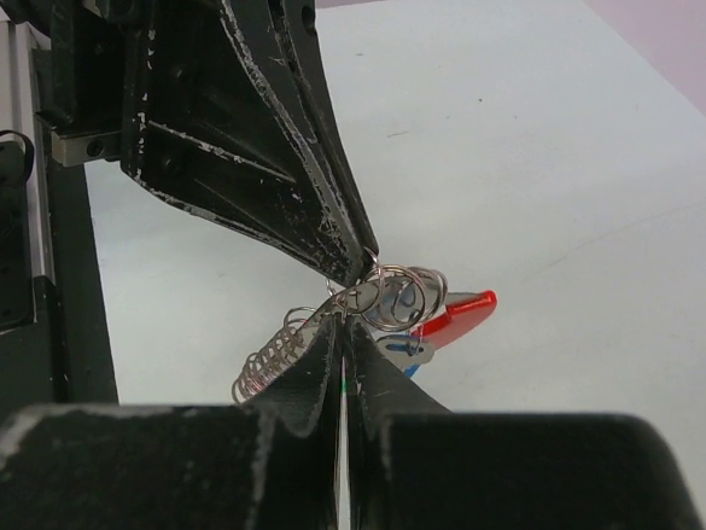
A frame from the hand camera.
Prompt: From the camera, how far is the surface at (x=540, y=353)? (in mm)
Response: I'd say 395 millimeters.

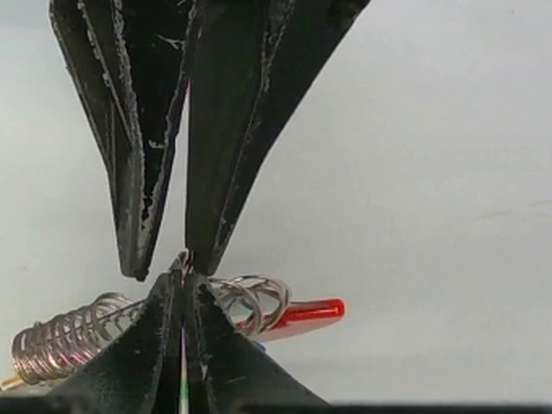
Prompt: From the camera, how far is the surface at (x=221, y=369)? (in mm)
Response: I'd say 88 millimeters.

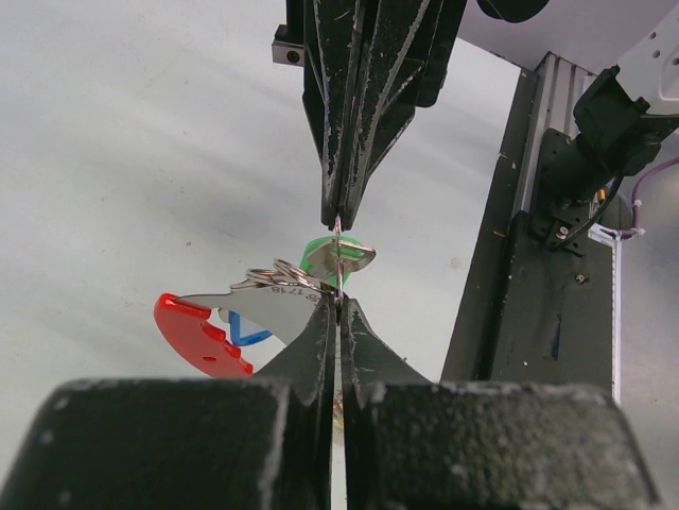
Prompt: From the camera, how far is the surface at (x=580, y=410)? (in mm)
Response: I'd say 33 millimeters.

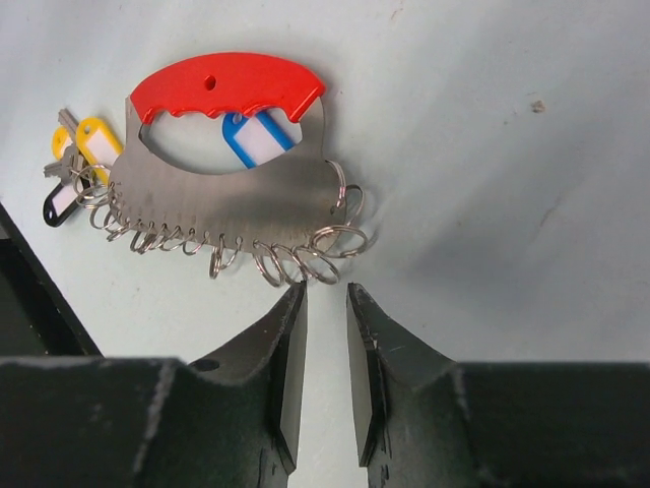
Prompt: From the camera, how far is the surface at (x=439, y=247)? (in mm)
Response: I'd say 155 millimeters.

